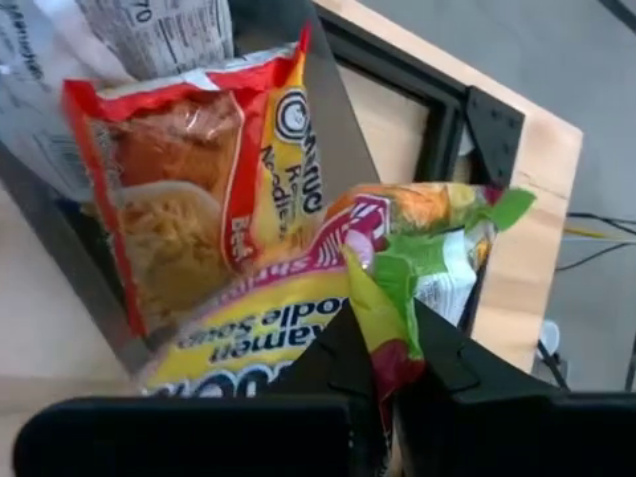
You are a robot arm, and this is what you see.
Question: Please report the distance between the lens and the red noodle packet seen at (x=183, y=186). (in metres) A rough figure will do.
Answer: It's about 0.16 m away.

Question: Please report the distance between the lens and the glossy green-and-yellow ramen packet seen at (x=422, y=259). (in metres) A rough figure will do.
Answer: It's about 0.11 m away.

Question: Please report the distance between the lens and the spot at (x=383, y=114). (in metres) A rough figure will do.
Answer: It's about 0.30 m away.

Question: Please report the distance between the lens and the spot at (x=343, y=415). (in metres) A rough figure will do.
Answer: It's about 0.03 m away.

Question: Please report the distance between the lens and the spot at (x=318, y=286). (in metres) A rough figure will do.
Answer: It's about 0.11 m away.

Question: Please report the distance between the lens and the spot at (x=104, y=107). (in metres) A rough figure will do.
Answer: It's about 0.13 m away.

